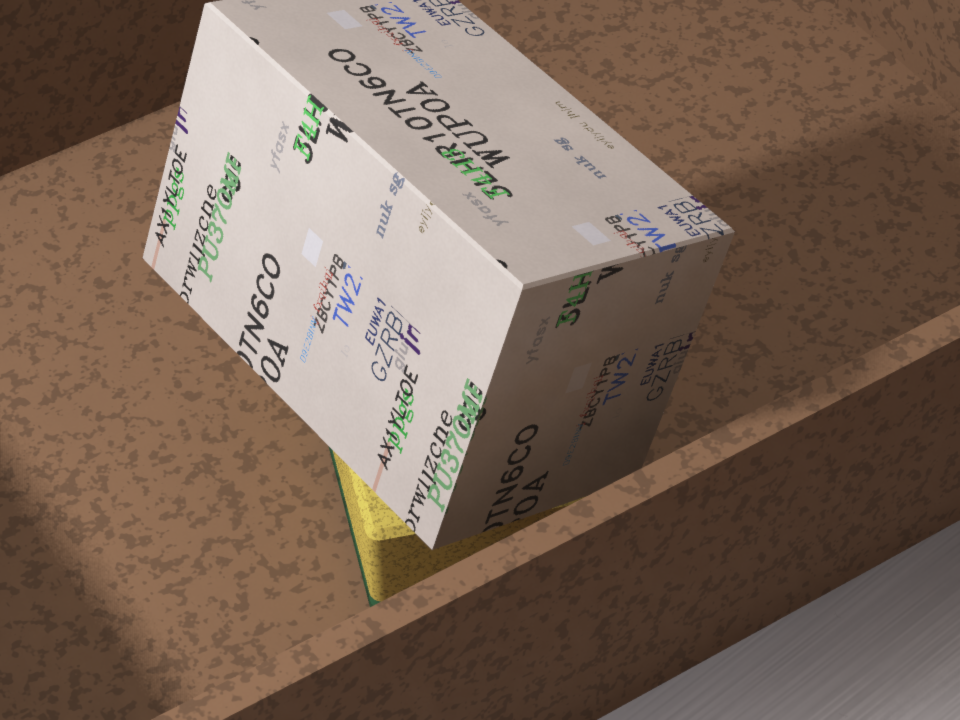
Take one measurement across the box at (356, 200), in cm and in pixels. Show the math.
True size ~ 14.3 cm
Endpoints: (190, 62), (650, 445)
Size in the image = sqrt((650 - 190)**2 + (445 - 62)**2) = 599 px
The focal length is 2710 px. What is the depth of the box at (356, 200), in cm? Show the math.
Depth = focal length * true size / size in the image = 2710 * 14.3 / 599 = 64.7 cm
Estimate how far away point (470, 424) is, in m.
0.598
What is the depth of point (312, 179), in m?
0.621
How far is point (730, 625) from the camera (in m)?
0.664
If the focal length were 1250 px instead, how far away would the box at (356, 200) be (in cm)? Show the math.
Depth = focal length * true size / size in the image = 1250 * 14.3 / 599 = 29.8 cm
